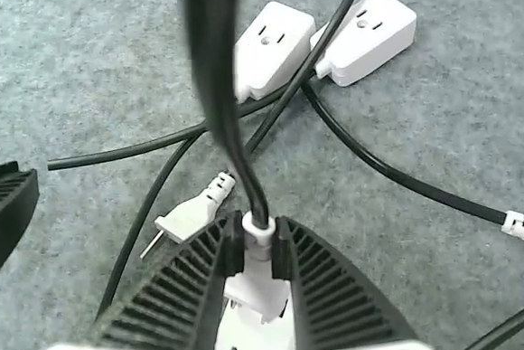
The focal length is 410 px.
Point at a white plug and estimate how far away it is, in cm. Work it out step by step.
Location: (378, 27)
Endpoints: (316, 71), (407, 7)
Size in pixels = √((407 - 316)² + (71 - 7)²) = 111 px
True size ≈ 6.2 cm
Distance = focal length × true size / size in pixels = 410 × 6.2 / 111 = 22.9 cm
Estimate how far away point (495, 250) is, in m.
0.189
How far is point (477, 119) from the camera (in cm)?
21.8
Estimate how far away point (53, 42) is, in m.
0.311
